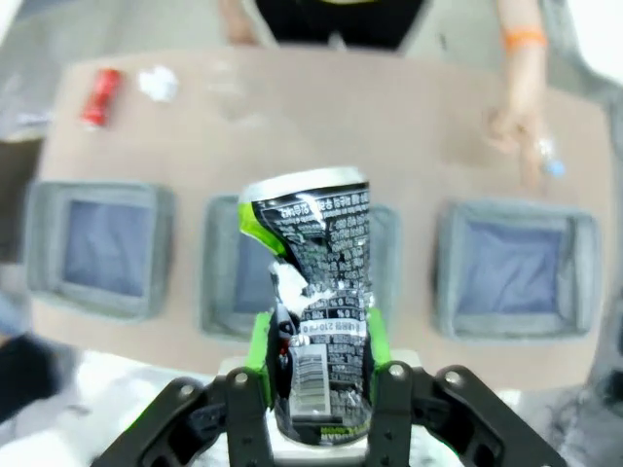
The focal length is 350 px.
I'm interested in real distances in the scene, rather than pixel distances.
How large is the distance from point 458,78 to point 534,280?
0.391 m

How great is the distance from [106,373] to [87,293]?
1.175m

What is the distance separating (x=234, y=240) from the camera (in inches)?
22.41

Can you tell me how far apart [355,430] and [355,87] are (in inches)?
22.46

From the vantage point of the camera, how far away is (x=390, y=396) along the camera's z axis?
3.68 inches

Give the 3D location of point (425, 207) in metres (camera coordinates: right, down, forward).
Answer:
(0.194, -0.055, 0.566)

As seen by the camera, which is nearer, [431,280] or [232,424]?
[232,424]

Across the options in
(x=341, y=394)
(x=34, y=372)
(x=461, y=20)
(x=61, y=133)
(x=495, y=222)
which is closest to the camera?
(x=341, y=394)

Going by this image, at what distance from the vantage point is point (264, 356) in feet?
0.379

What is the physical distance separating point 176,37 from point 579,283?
1894 mm

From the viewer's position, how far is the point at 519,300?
1.793 ft

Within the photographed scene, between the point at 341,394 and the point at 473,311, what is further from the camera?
the point at 473,311

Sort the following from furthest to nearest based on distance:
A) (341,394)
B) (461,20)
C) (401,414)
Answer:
(461,20) > (341,394) > (401,414)

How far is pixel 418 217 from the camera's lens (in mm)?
566

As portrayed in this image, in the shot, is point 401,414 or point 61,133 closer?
point 401,414

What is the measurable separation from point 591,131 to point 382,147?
474 millimetres

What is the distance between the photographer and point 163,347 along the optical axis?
0.583m

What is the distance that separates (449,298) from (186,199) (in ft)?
1.490

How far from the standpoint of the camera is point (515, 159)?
0.557 meters

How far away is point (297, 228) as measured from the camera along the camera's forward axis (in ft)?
0.383

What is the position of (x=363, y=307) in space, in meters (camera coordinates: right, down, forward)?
(0.019, 0.023, 0.121)

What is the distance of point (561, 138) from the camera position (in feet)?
1.812

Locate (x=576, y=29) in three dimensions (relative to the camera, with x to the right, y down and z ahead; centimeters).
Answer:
(65.3, -51.3, 56.6)
